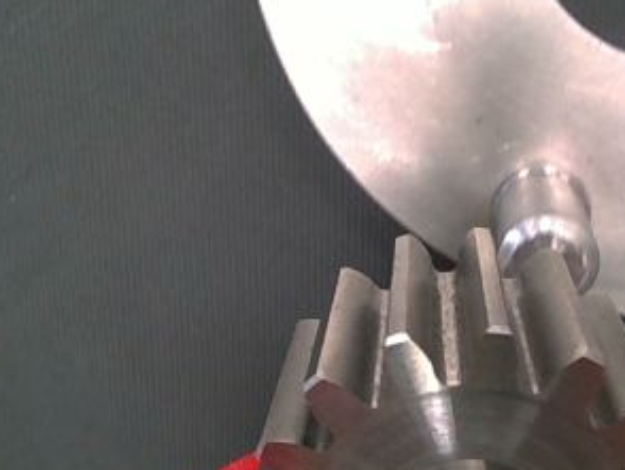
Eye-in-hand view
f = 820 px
Input: Report the depth difference of point column 137, row 111 with respect to the carrier pin near column 545, row 220.
Options: 1.4 cm | 0.9 cm | 3.6 cm | 2.3 cm
Output: 3.6 cm
Input: Report the depth difference of point column 592, row 64 with respect to point column 392, row 298.
Options: 3.1 cm | 2.1 cm | 1.4 cm | 4.6 cm
Output: 4.6 cm
Input: Report the depth difference of point column 313, row 228 with respect to point column 521, row 15.
Output: 2.3 cm
